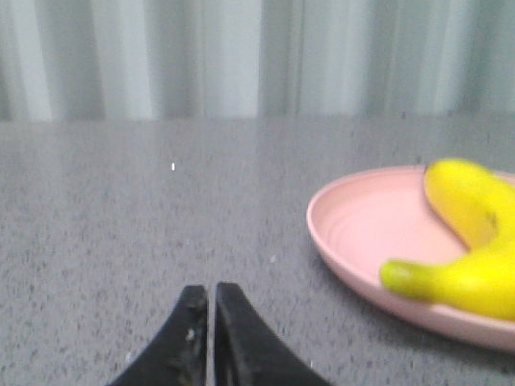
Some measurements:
Want the banana near (471, 198) farther from the image centre? Push it from which side, right or left?
A. right B. left

B

Bucketing x into two bins where bin 0 is the left half, which does the banana near (471, 198) fall in, column 1 or column 0?
A. column 1 B. column 0

A

